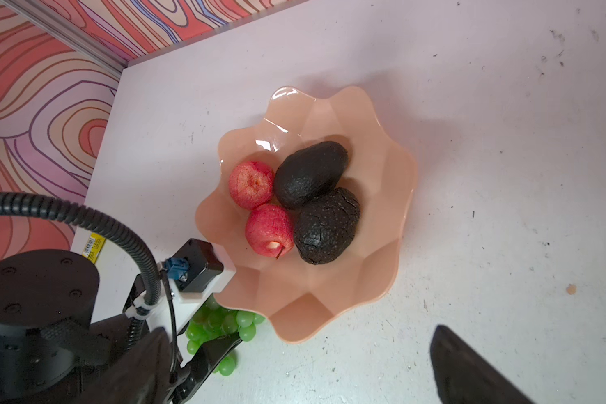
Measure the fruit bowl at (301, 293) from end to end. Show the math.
Actual size ≈ 23.9 cm
Opposite edges: (277, 334), (327, 99)
Size in the image = √((327 - 277)² + (334 - 99)²) = 240 px
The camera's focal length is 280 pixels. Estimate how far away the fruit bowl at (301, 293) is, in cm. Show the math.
Depth = focal length · actual size / size in the image = 280 · 23.9 / 240 = 27.9 cm
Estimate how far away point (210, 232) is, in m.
0.335
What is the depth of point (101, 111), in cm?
70.6
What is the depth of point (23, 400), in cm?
17.6
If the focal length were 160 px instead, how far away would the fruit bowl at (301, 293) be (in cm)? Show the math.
Depth = focal length · actual size / size in the image = 160 · 23.9 / 240 = 15.9 cm
